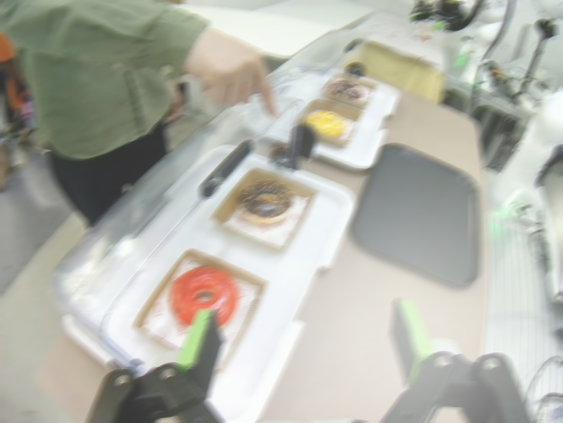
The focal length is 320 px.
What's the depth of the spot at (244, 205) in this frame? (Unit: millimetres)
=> 524 mm.
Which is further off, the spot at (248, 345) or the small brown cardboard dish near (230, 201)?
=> The small brown cardboard dish near (230, 201).
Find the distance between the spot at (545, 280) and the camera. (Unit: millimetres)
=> 686 mm.
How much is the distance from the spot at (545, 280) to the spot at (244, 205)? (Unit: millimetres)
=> 873 mm.
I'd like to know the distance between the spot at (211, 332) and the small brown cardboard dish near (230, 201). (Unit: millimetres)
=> 417 mm.
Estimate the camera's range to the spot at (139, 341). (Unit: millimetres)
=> 383 mm.
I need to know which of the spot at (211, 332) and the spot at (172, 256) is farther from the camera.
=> The spot at (172, 256).
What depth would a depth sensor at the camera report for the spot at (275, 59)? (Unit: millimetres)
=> 1098 mm.
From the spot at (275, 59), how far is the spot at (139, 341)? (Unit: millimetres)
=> 1056 mm.
